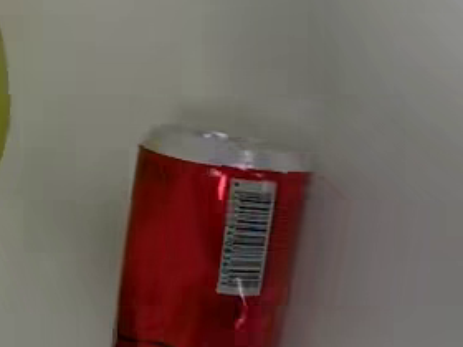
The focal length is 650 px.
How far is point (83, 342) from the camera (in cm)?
25.7
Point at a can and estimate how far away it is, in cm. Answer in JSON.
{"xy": [210, 245], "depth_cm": 17.4}
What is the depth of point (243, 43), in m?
0.221
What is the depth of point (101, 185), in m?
0.247
